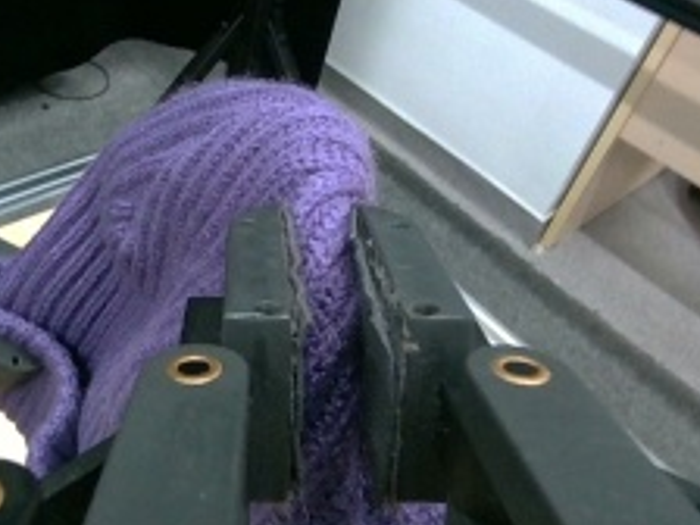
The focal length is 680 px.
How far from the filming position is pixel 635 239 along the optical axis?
1675 mm

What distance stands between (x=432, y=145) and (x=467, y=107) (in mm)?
140

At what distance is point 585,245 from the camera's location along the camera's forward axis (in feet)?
5.304

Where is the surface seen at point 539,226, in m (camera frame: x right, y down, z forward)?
(0.407, -0.082, 1.550)

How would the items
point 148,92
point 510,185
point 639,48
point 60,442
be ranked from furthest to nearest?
point 148,92 → point 510,185 → point 639,48 → point 60,442

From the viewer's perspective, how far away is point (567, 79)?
1.365m

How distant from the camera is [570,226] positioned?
5.223 feet

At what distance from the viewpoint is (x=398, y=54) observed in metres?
1.633

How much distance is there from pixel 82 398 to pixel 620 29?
1293 mm

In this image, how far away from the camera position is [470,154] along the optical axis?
63.45 inches

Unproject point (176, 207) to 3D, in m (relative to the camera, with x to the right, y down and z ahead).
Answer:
(-0.037, -0.012, 0.142)

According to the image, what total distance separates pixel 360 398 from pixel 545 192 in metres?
1.488

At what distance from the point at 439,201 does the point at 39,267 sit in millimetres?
1461

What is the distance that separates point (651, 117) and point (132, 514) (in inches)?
55.78

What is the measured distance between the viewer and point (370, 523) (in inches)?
3.77

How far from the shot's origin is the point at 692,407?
135.5cm

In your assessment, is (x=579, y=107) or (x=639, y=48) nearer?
(x=639, y=48)

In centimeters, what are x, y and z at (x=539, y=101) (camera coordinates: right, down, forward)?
(38.1, -33.1, 142.7)

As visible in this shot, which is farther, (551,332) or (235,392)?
(551,332)

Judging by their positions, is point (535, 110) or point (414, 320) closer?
point (414, 320)

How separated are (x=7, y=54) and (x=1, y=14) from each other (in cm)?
10.5

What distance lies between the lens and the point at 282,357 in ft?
0.257

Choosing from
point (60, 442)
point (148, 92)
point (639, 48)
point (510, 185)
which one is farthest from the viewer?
point (148, 92)
